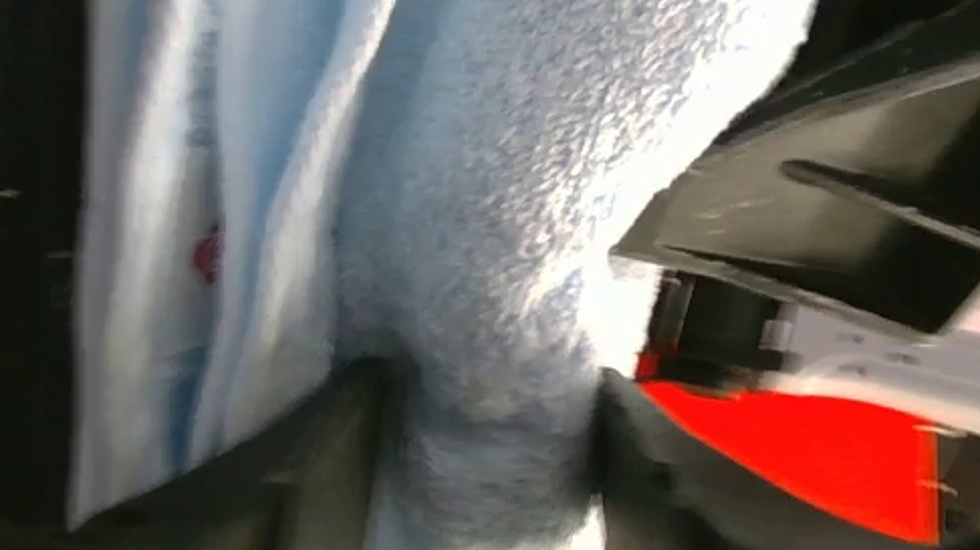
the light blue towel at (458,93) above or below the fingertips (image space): Above.
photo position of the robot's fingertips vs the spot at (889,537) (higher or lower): Higher.
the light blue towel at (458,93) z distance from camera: 4.2 inches.
